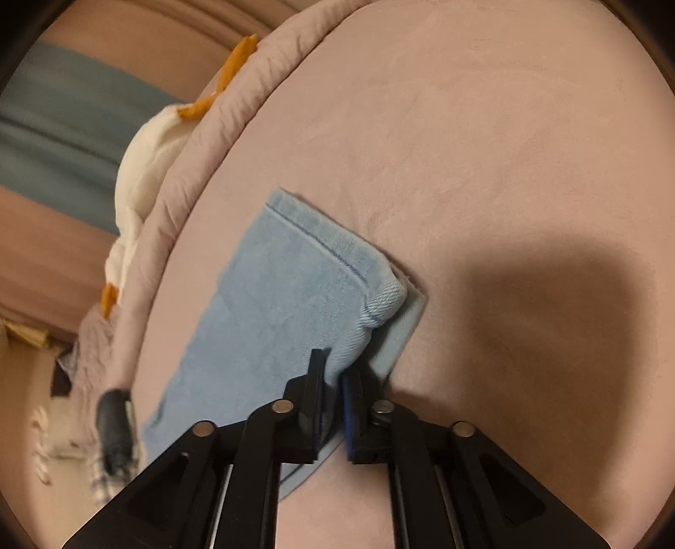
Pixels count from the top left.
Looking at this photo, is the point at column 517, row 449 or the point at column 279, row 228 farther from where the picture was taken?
the point at column 279, row 228
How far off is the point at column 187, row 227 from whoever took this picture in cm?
42 centimetres
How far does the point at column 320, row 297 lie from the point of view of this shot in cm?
14 centimetres
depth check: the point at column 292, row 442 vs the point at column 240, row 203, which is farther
the point at column 240, row 203
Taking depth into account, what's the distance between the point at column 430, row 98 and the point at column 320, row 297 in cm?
16 centimetres
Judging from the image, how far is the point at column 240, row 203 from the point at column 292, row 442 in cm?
27 centimetres
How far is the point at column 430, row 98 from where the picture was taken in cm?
14 centimetres
